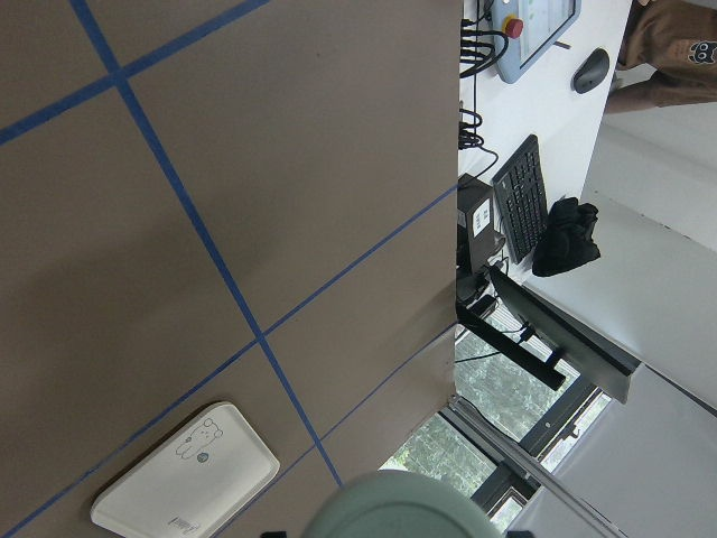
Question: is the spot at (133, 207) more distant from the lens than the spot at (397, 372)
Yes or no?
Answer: no

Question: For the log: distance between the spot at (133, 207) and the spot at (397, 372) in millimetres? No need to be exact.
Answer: Just about 743 mm.

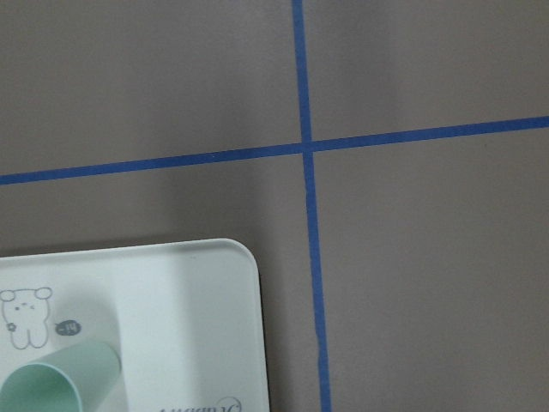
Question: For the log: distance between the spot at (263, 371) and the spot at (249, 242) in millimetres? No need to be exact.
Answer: Just about 129 mm.

